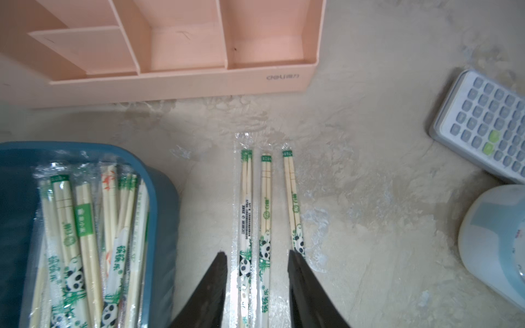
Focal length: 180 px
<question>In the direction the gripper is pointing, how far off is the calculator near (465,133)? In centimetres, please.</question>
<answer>12.0 centimetres</answer>
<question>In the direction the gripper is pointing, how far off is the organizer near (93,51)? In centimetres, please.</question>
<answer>13.6 centimetres</answer>
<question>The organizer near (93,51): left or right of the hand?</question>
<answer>left</answer>
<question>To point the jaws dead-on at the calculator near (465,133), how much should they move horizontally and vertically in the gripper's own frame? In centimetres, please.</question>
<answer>right 21.1 centimetres, up 2.8 centimetres</answer>
